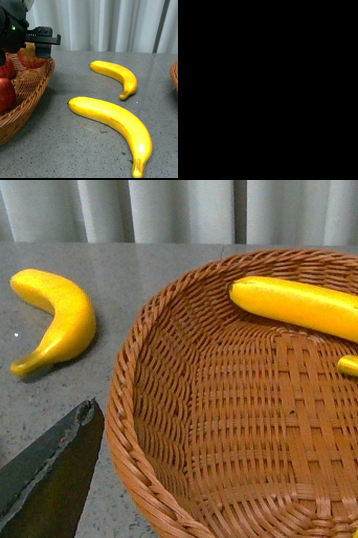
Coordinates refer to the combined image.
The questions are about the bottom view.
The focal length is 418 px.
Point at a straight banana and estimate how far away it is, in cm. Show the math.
Pixel: (329, 314)
Endpoints: (325, 333), (338, 291)
Apparent size = sqrt((338 - 325)^2 + (333 - 291)^2) = 44 px
True size ≈ 3.9 cm
Distance from the camera = focal length * true size / apparent size = 418 * 3.9 / 44 = 37.1 cm
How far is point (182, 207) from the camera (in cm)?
65.7
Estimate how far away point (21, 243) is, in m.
0.656
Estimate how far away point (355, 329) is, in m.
0.353
